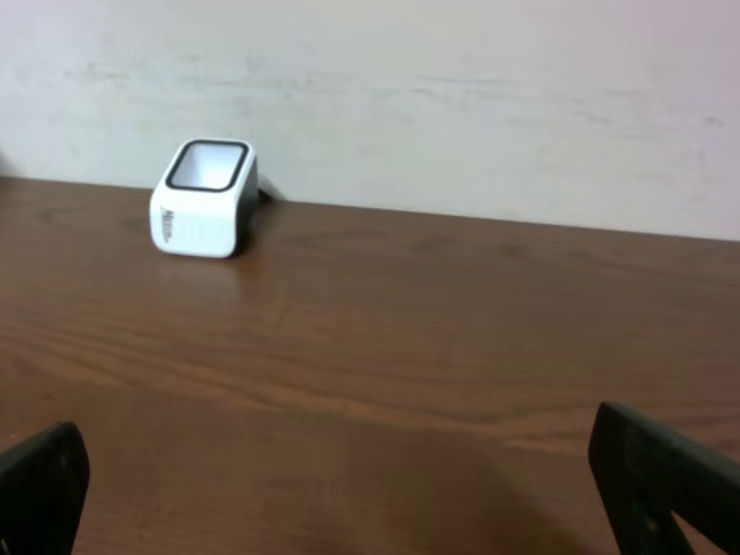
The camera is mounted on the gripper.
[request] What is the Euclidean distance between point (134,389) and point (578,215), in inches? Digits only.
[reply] 20.2
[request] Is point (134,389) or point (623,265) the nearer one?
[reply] point (134,389)
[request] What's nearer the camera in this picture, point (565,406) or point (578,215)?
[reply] point (565,406)
